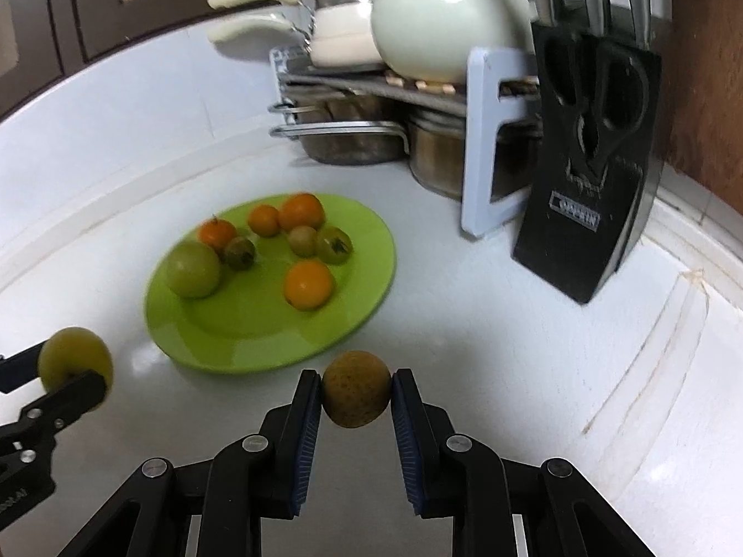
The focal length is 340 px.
> To carry the tiny fruit at 309,284 over to the black knife block at 579,230, should the arm head toward the left side of the frame?
(1) no
(2) yes
(1) no
> Which of the tiny fruit at 309,284 or the black knife block at 579,230 would a right-to-left scan of the image pass over second?
(1) the tiny fruit
(2) the black knife block
(1) the tiny fruit
